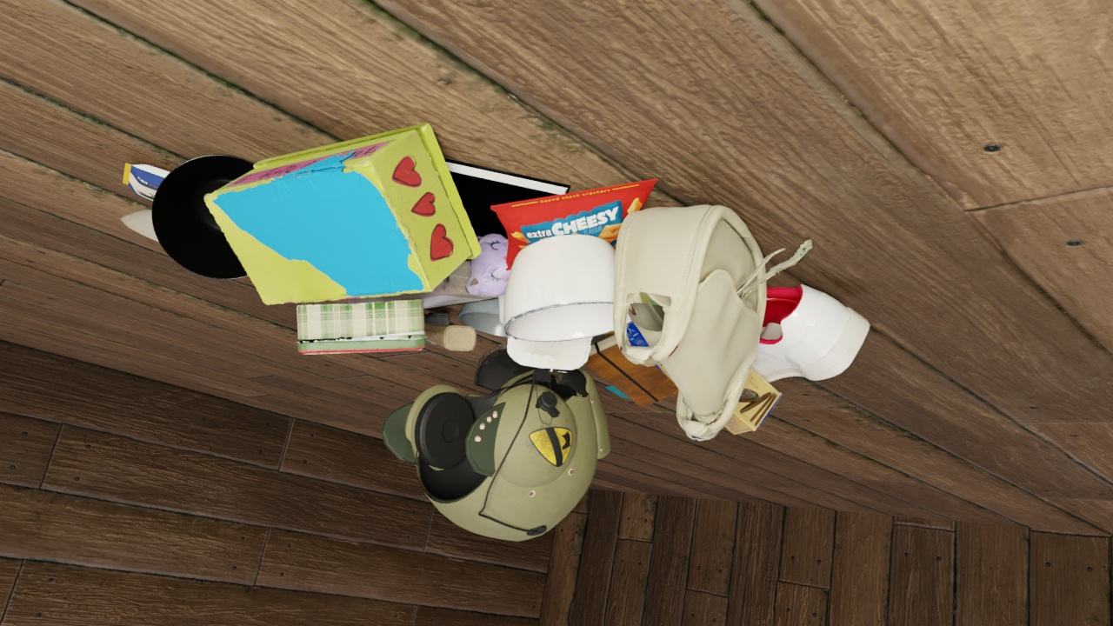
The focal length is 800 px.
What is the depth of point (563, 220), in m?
0.67
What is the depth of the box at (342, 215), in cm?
68.4
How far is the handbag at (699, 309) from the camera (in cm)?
66.3
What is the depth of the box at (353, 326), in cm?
79.4
